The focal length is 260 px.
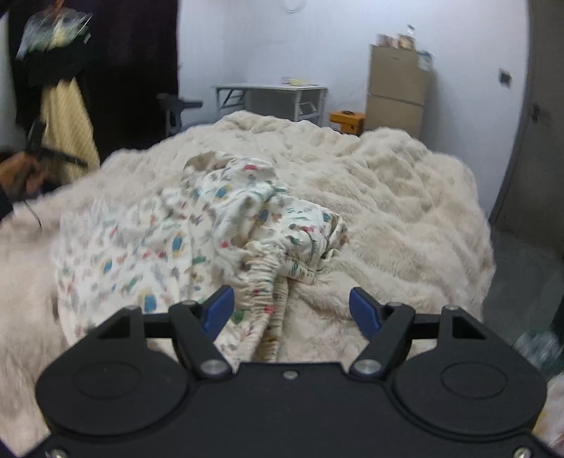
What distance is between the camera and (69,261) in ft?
0.753

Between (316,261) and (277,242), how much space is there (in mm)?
60

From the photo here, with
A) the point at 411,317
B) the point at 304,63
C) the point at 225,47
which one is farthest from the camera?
the point at 225,47

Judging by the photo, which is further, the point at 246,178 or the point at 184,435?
the point at 246,178

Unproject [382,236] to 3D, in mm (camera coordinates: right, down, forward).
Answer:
(130, 9, 360)

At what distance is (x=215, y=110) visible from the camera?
247.6cm

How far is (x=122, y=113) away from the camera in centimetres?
165.1

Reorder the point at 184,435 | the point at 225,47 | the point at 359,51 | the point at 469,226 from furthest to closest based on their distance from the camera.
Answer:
the point at 225,47
the point at 359,51
the point at 469,226
the point at 184,435

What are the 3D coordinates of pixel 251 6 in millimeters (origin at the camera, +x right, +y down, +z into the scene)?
(-424, -2357, 1992)

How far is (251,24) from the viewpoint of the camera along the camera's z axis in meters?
2.098

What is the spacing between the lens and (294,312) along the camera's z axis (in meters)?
0.264

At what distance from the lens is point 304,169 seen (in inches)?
23.64

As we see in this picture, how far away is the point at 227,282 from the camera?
0.760 ft

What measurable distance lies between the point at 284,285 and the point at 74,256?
0.267m

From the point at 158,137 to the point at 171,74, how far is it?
64.4 centimetres

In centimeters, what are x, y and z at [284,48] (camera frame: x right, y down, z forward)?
(-6.1, -172.0, 205.7)

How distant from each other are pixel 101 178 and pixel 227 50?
7.928 feet

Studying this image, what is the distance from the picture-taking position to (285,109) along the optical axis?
2.071m

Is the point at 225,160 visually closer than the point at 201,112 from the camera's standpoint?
Yes

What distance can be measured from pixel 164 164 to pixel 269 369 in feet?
3.245

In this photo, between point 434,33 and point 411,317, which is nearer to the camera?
point 411,317

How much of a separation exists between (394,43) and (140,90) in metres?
2.017

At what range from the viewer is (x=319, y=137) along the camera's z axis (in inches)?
47.02
